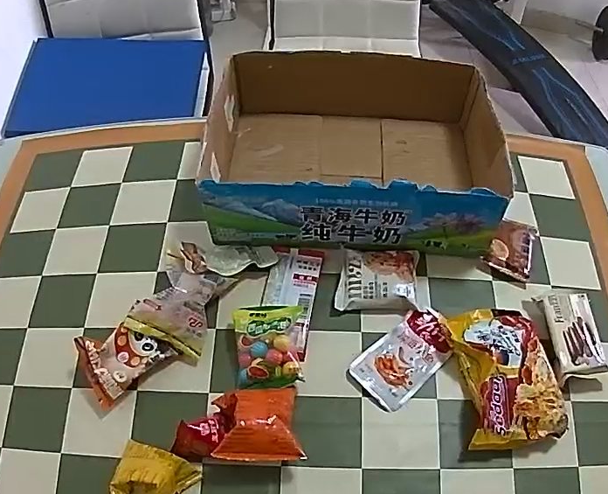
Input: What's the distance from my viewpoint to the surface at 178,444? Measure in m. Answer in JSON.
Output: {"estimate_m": 0.480}
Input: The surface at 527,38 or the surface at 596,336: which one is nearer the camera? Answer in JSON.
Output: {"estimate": "surface at 596,336"}
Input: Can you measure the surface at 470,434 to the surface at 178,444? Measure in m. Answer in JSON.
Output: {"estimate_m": 0.294}
